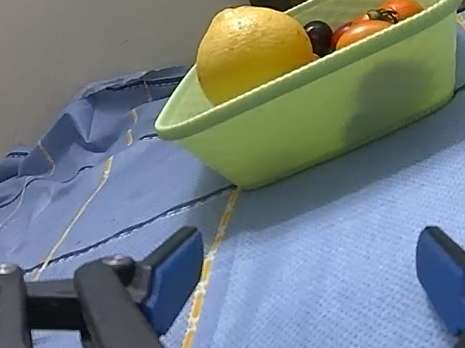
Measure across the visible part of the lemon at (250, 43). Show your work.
Real span ≈ 6.3 cm
Edges: (195, 69), (297, 22)
Apparent span = √((297 - 195)² + (69 - 22)²) = 112 px
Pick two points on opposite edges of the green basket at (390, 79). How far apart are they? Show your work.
Real span ≈ 14.7 cm
Edges: (179, 142), (455, 17)
Apparent span = √((455 - 179)² + (142 - 17)²) = 303 px
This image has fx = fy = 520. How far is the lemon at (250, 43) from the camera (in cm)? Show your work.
Depth = focal length · real span / apparent span = 520 · 6.3 / 112 = 29.2 cm
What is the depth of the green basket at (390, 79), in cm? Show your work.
Depth = focal length · real span / apparent span = 520 · 14.7 / 303 = 25.2 cm
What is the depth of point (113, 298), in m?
0.079
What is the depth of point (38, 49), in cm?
55.1
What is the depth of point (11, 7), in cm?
52.7
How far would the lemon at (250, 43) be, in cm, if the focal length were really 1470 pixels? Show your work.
Depth = focal length · real span / apparent span = 1470 · 6.3 / 112 = 82.7 cm
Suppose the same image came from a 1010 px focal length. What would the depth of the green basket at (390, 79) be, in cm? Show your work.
Depth = focal length · real span / apparent span = 1010 · 14.7 / 303 = 49.0 cm
